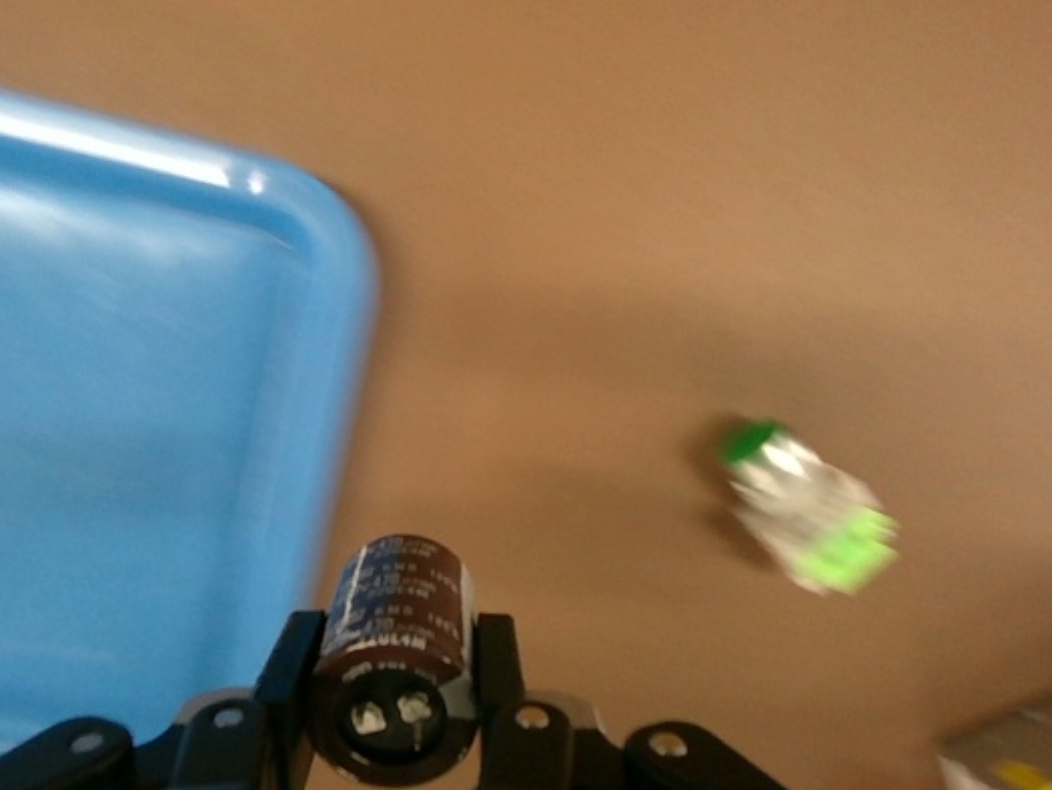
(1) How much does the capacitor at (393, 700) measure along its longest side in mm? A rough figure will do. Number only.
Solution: 49
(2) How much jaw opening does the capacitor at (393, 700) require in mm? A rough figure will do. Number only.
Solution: 26
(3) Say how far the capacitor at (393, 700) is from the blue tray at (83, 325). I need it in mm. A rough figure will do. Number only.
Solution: 198
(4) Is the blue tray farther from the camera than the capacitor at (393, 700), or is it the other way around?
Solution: blue tray
